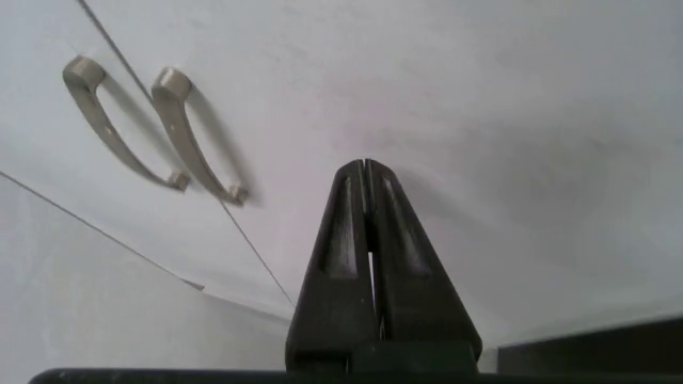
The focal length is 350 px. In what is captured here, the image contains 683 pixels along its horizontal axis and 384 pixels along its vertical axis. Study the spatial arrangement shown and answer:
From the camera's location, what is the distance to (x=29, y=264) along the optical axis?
2.895ft

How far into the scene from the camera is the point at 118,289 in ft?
2.73

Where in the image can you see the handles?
(185,138)

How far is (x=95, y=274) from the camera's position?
857 mm

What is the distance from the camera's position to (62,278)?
2.810 ft

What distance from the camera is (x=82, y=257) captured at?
0.88 m
